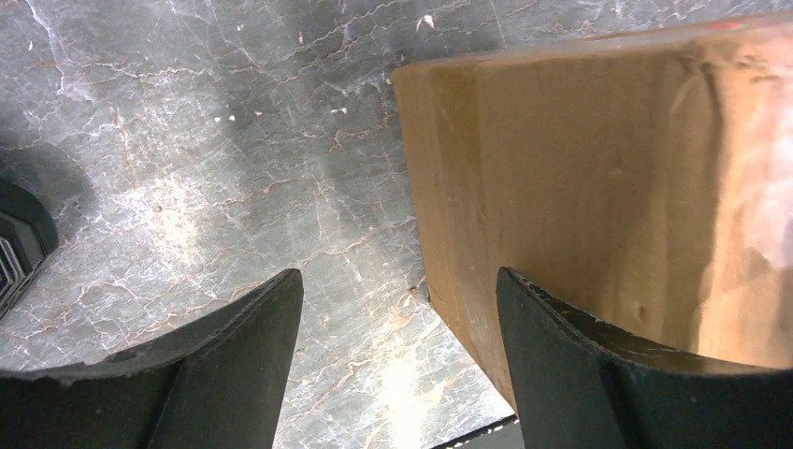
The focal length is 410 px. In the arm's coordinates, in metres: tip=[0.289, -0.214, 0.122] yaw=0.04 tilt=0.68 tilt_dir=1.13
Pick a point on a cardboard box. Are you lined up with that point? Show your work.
Cardboard box: pixel (598, 149)
Spot straight below the gripper: (335, 206)
Error right in the image ~ 0.034 m
Error up in the image ~ 0.051 m
Image right, in the arm's axes = (cos(yaw), sin(yaw)) = (cos(0.04), sin(0.04)) = (0.999, 0.040)
Image up, in the arm's axes = (-sin(yaw), cos(yaw)) = (-0.040, 0.999)
Move = error right * image right + error up * image up = 0.034 * (0.999, 0.040) + 0.051 * (-0.040, 0.999) = (0.032, 0.052) m
Target = tip + move = (0.289, -0.214) + (0.032, 0.052) = (0.321, -0.162) m
Distance to move = sqrt(0.032**2 + 0.052**2) = 0.061 m
Lined up (within 0.02 m)? 0.061 >= 0.02, so no
